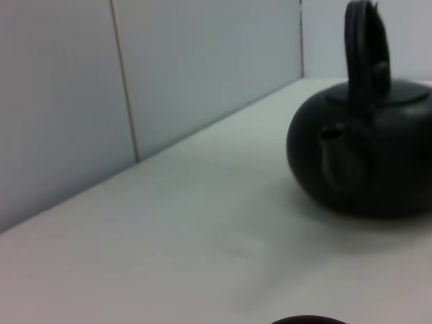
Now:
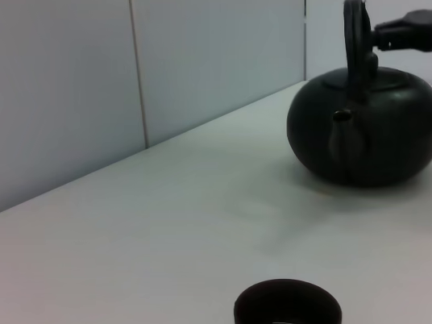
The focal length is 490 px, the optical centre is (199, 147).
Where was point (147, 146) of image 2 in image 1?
[137, 159]
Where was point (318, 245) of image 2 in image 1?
[341, 294]
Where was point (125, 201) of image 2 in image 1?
[112, 232]
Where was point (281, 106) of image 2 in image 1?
[281, 110]
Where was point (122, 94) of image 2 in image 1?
[108, 105]
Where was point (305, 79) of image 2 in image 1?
[303, 75]
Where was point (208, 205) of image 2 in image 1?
[208, 238]
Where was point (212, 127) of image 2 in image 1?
[207, 136]
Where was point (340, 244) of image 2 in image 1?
[366, 292]
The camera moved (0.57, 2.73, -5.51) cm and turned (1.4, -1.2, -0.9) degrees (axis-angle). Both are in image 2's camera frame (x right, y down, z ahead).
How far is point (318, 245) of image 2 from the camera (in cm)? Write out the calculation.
Same point in image 1: (341, 294)
Lens distortion: small
Without the rotation = (341, 294) rotated by (-1.4, 1.2, 0.9) degrees = (351, 310)
Parallax in y = 310 - 245 = 65 px
Pixels from centre = 310 - 147 = 163 px
Depth = (focal length * move down - pixels from centre * move ahead) / parallax = (490 * 2.73 - 163 * (-5.51)) / 65 = (1337.7 - (-898.13)) / 65 = 2235.83 / 65 = 34.4 cm
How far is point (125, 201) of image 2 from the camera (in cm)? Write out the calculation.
Same point in image 1: (112, 232)
Lens distortion: small
Without the rotation = (112, 232) rotated by (-1.4, 1.2, 0.9) degrees = (121, 243)
Parallax in y = 243 - 201 = 42 px
Pixels from centre = 243 - 147 = 96 px
Depth = (focal length * move down - pixels from centre * move ahead) / parallax = (490 * 2.73 - 96 * (-5.51)) / 42 = (1337.7 - (-528.96)) / 42 = 1866.66 / 42 = 44.4 cm
